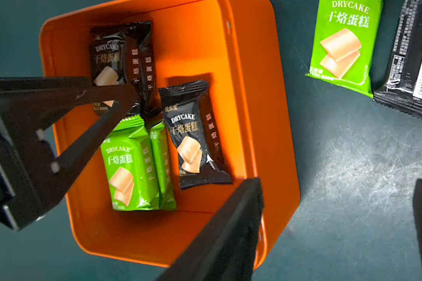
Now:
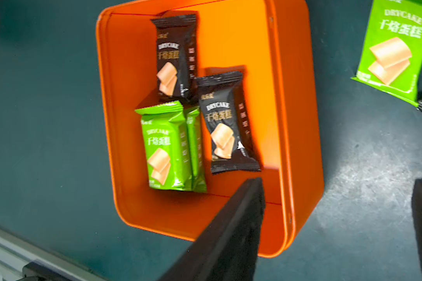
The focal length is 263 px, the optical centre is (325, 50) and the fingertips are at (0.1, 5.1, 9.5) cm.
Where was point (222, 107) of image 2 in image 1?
[188, 119]
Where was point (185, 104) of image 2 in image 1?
[145, 118]
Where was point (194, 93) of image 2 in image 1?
[153, 105]
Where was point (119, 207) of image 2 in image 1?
[78, 235]
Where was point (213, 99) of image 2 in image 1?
[177, 111]
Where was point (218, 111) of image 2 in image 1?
[183, 124]
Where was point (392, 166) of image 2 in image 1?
[354, 161]
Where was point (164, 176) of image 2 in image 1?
[128, 196]
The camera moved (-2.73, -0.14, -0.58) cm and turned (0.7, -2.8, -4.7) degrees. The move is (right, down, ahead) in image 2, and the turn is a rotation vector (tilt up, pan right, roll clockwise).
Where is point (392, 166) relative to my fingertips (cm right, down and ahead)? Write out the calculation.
In image 1: (354, 161)
Lens distortion: small
With the camera's turn undone = (354, 161) rotated by (-0.7, 2.8, 4.7) degrees = (358, 168)
Disparity in x = 358 − 392 = -34 px
Pixels from centre = 358 − 325 = 33 px
Depth = (focal length × move right − pixels from centre × move ahead) / disparity = (263 × (-2.73) − 33 × (-0.58)) / (-34) = (-717.99 − (-19.14)) / (-34) = -698.85 / (-34) = 20.6 cm
Right of the camera ≈ 5.2 cm
Down from the camera ≈ 8.6 cm
Offset = (right, down, depth) − fingertips = (5.2, 8.6, 20.6) − (0.1, 5.1, 9.5) = (5.1, 3.5, 11.1) cm
Between the fingers? no
